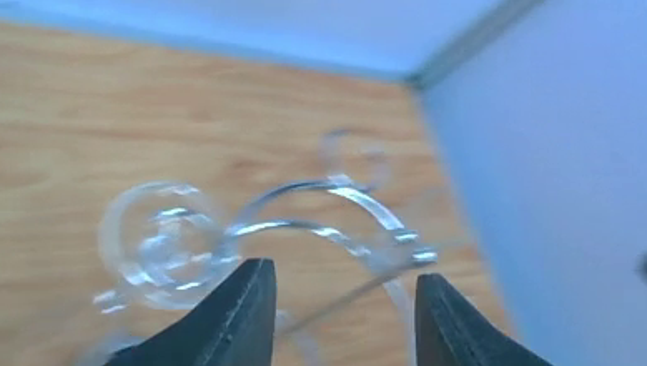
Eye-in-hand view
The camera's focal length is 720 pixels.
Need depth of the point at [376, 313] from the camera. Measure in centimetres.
76.5cm.
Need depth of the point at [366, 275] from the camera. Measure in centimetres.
78.2cm.
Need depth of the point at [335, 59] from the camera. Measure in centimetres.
97.5cm.
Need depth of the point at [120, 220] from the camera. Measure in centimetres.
62.1cm.
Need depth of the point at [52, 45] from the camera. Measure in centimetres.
66.2cm.
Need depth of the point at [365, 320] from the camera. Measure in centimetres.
75.1cm.
